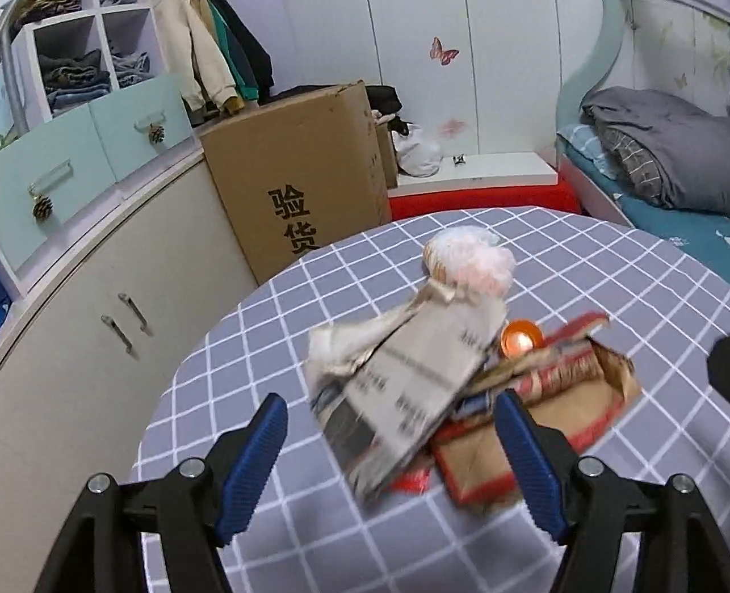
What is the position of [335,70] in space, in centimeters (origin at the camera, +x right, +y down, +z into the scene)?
(-14.2, -97.4, 126.5)

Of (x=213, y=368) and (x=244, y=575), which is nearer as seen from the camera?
(x=244, y=575)

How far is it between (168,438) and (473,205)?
1246 millimetres

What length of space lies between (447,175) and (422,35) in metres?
0.631

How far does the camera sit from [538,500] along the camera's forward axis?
66mm

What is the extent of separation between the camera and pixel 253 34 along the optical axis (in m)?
1.102

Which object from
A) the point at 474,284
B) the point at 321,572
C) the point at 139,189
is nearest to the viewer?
the point at 321,572

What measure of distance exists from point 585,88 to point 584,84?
0.071 feet

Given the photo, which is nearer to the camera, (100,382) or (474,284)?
(474,284)

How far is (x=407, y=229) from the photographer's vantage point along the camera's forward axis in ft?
1.255

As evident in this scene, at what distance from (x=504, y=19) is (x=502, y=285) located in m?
1.460

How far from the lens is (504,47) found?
108.8 cm

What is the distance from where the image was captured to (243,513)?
0.227 feet

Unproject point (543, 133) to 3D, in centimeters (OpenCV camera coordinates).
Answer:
(79.0, -74.8, 129.3)

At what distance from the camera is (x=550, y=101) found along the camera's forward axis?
119.2 centimetres

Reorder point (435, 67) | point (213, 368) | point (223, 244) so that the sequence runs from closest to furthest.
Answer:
point (213, 368) → point (223, 244) → point (435, 67)

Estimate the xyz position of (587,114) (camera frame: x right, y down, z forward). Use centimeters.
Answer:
(91.6, -77.9, 109.1)

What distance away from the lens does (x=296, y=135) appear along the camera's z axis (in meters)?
0.818

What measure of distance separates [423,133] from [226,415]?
4.411 feet

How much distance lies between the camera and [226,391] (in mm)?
253

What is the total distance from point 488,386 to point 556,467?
0.086m

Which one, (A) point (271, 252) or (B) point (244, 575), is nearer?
(B) point (244, 575)

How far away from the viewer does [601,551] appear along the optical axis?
3.9 cm
